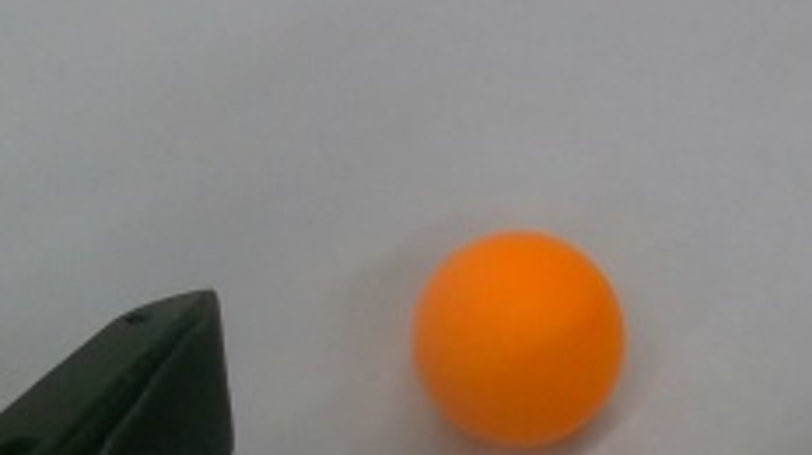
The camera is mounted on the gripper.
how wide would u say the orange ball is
1.4 inches
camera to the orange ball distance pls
5.1 inches
